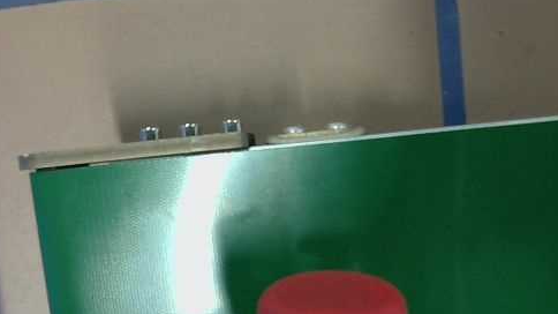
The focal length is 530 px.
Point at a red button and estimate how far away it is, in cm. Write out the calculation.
Position in the image: (339, 309)
Endpoints: (257, 312), (407, 312)
Apparent span = 407 - 257 = 150 px
Physical span: about 4.1 cm
Depth = focal length * physical span / apparent span = 530 * 4.1 / 150 = 14.5 cm
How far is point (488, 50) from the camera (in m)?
0.239
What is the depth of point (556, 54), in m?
0.238
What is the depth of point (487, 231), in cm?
18.0
